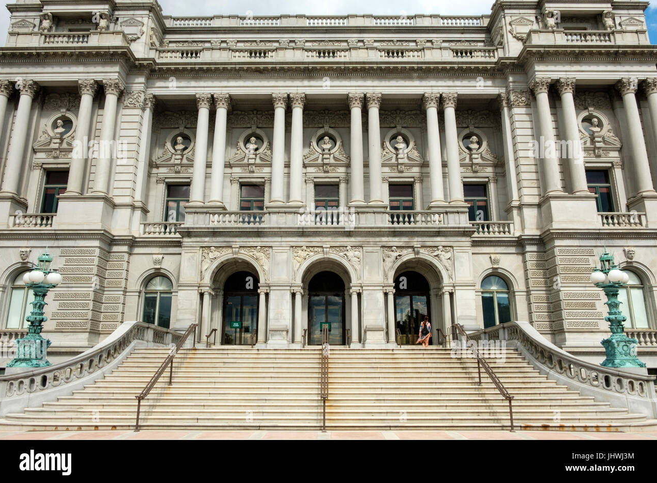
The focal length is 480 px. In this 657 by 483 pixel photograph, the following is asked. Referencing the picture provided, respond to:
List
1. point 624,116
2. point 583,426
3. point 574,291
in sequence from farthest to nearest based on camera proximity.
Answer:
point 624,116 > point 574,291 > point 583,426

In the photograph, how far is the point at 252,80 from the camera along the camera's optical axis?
28.0 m

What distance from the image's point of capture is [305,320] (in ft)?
78.9

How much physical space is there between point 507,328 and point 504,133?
41.6 feet

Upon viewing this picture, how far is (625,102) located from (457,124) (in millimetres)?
8859

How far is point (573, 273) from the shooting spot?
2291 centimetres

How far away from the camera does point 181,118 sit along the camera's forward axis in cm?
2935

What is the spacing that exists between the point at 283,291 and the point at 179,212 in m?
9.43

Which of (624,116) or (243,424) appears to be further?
(624,116)

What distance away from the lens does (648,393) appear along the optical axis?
14052 mm

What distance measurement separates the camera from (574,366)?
15508mm

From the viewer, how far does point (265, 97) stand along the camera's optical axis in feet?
92.1

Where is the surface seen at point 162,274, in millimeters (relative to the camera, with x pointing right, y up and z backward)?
(-8681, -1711, -25225)

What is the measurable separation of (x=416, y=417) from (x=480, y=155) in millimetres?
19279

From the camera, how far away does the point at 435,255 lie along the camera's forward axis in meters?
23.0

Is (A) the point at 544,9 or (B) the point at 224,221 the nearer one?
(B) the point at 224,221

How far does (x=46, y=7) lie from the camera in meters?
28.5

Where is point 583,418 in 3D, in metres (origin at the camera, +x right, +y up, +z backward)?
(7.01, -4.85, -13.30)

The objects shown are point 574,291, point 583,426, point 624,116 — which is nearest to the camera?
point 583,426

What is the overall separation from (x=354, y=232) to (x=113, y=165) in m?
13.6

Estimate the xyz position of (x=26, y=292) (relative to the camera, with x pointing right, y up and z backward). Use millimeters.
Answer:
(-14589, -2449, -23317)

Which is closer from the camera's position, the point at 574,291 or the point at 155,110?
the point at 574,291

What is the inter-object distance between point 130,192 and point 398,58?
16858 millimetres
